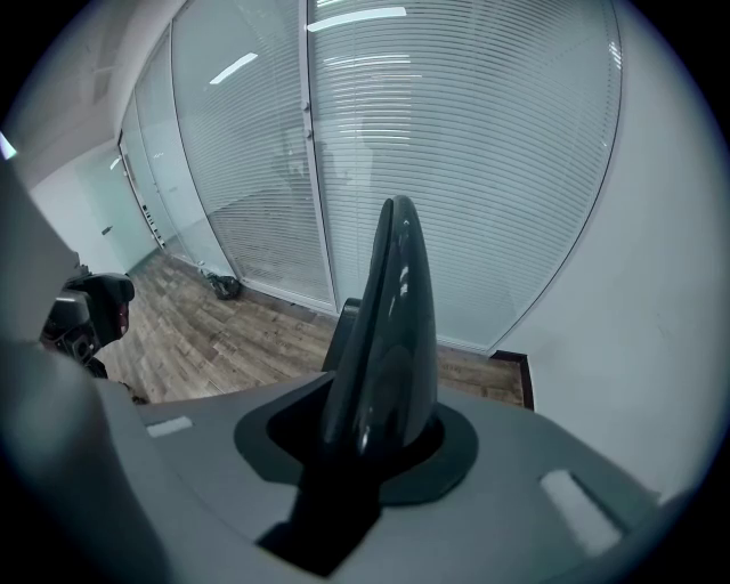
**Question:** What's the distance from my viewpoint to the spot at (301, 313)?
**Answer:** approx. 1.29 m

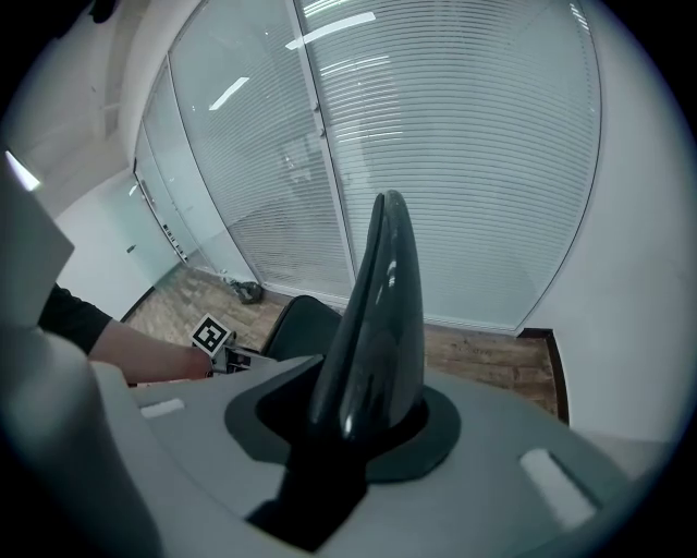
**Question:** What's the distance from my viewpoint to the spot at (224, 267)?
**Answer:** approx. 1.73 m

